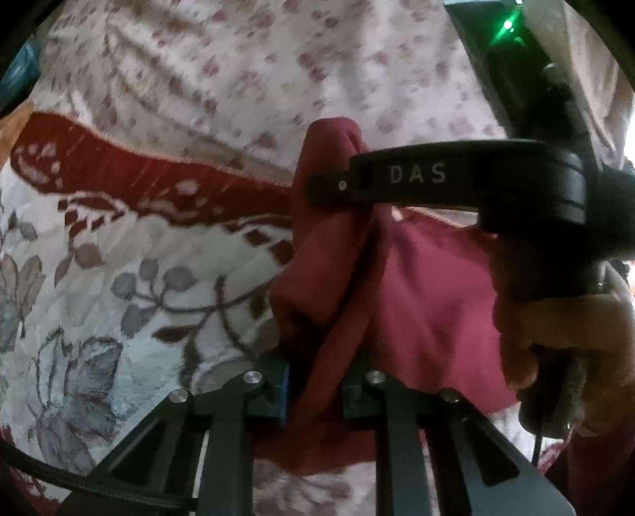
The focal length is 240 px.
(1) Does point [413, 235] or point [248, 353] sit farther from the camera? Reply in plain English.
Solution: Of point [413, 235] and point [248, 353], the more remote from the camera is point [413, 235].
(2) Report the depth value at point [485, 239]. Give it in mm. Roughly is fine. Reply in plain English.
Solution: Point [485, 239] lies at roughly 285 mm from the camera.
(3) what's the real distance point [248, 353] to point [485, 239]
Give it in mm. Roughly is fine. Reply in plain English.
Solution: Between point [248, 353] and point [485, 239], the distance is 332 mm.
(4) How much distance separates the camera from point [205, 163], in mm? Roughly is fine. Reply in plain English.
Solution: In camera coordinates, point [205, 163] has a depth of 297 mm.
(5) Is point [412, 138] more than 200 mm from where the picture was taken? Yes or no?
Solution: Yes.
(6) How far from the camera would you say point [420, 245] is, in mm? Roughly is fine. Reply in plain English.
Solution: The distance between the lens and point [420, 245] is 256 mm.
